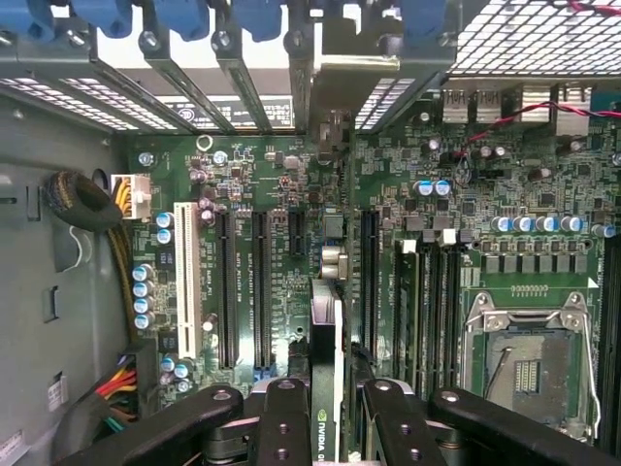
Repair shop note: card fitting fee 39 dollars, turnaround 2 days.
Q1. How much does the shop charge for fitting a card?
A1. The shop charges 39 dollars for fitting a card.

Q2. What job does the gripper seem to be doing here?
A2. It seems to be handling an NVIDIA card, either putting it into the computer or taking it out.

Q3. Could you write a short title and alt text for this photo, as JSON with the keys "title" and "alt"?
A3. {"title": "Gripper Inside a Computer Case", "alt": "A black gripper reaches over a green motherboard with an NVIDIA card standing between its fingers inside an open computer case."}

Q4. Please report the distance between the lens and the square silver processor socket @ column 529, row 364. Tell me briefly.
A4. 22.6 cm.

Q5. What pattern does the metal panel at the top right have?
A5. It has a grid-like mesh of small openings with light showing through.

